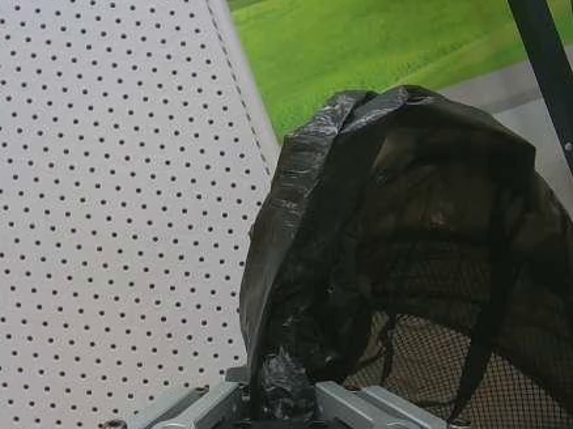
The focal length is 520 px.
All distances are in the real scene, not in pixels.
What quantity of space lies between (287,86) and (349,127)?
908 mm

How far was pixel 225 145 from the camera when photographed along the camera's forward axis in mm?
491

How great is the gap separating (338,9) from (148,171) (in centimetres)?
75.8

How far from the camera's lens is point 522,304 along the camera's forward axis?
26.9 centimetres

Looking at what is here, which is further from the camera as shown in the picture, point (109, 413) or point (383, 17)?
point (383, 17)

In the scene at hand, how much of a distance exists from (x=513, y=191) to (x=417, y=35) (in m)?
0.958

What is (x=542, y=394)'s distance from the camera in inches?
10.65

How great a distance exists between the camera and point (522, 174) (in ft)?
0.755

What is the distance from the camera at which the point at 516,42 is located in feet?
3.749

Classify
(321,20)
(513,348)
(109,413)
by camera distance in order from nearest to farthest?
1. (513,348)
2. (109,413)
3. (321,20)

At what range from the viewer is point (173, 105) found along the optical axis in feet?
1.603

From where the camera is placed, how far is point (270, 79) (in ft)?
3.456

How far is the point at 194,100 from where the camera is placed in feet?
1.616

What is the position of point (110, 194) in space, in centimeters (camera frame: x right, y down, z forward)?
(-16.3, -1.8, 46.8)

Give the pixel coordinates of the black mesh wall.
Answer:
(516, 395)

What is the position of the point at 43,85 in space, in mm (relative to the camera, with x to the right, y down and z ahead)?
(-226, -120, 473)

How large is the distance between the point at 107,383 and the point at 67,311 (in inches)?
2.95

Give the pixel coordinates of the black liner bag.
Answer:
(346, 198)
